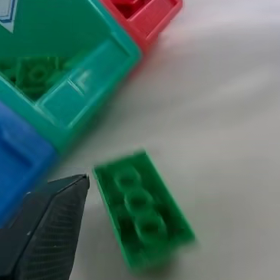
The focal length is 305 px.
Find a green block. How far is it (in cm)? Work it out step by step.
Position in the image: (142, 209)
Edges: (111, 221), (173, 198)
Size in the image = sqrt((173 - 111)^2 + (221 - 198)^2) = 66 px
Actual size ≈ 3.2 cm
Depth = focal length * actual size / size in the image = 305 * 3.2 / 66 = 14.8 cm
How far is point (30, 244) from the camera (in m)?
0.06
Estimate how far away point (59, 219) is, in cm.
7.5
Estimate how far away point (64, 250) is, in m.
0.08
